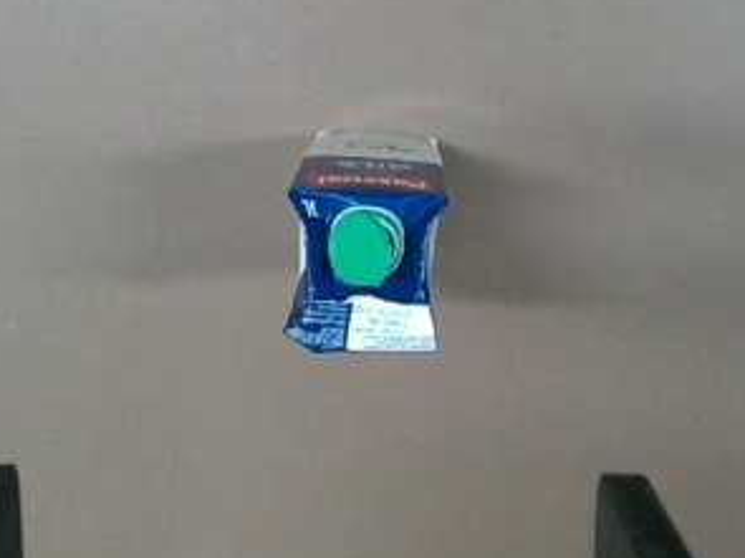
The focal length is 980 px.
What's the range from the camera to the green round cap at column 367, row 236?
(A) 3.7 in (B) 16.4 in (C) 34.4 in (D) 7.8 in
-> (B) 16.4 in
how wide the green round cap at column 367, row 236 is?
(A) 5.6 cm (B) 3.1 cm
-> (B) 3.1 cm
